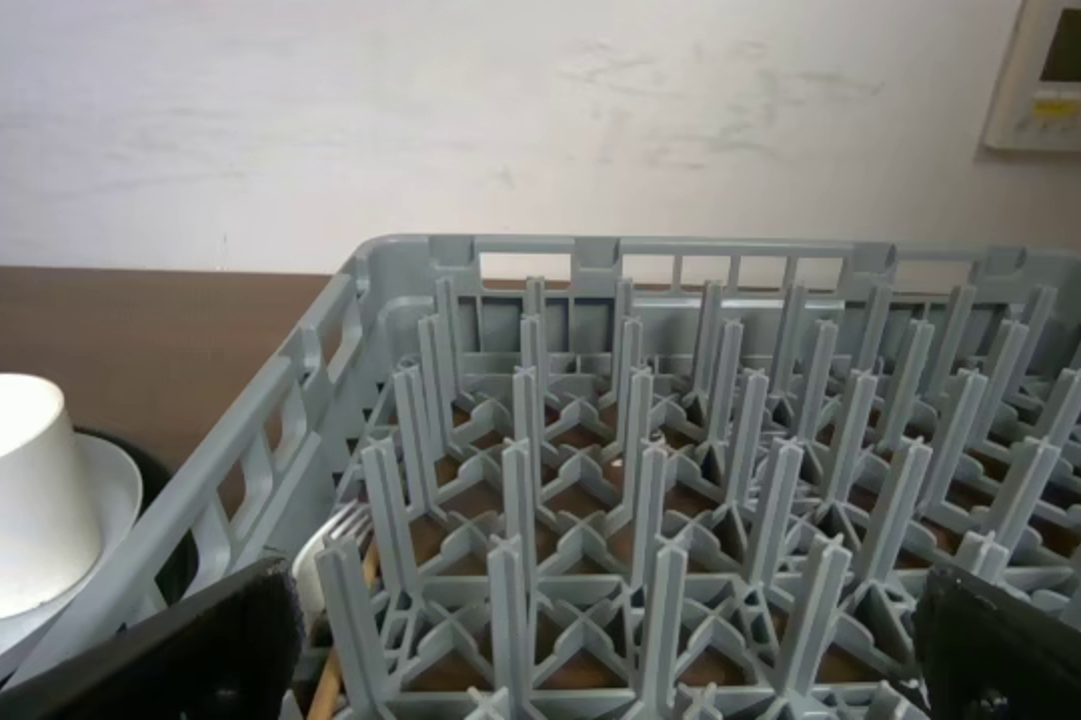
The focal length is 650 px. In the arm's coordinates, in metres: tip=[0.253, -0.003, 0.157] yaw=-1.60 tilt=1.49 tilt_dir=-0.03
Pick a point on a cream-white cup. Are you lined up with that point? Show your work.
Cream-white cup: at (37, 529)
Going straight down, the gripper lands: below the image
Gap right in the image ≈ -0.219 m
Gap up in the image ≈ 0.117 m
Image right, in the arm's axes = (cos(yaw), sin(yaw)) = (cos(-1.60), sin(-1.60)) = (-0.029, -1.000)
Image up, in the arm's axes = (-sin(yaw), cos(yaw)) = (1.000, -0.029)
Move = gap right * image right + gap up * image up = -0.219 * (-0.029, -1.000) + 0.117 * (1.000, -0.029) = (0.123, 0.216) m
New position = tip + move = (0.253, -0.003) + (0.123, 0.216) = (0.376, 0.213) m
Distance to move = sqrt(0.123^2 + 0.216^2) = 0.249 m
Lined up (within 0.02 m)? 0.249 >= 0.02, so no
